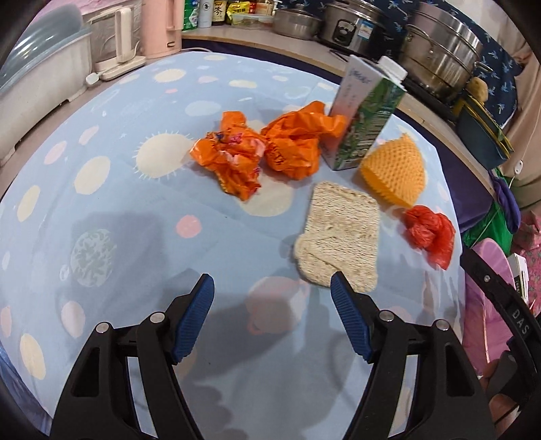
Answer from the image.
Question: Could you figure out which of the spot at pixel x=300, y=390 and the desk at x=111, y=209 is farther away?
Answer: the desk at x=111, y=209

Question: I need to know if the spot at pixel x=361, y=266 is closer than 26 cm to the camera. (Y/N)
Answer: Y

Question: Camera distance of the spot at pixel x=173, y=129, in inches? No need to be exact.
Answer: 8 in

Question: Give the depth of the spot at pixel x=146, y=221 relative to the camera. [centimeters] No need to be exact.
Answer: 14 cm

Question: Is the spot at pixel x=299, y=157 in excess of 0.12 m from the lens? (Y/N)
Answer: Y

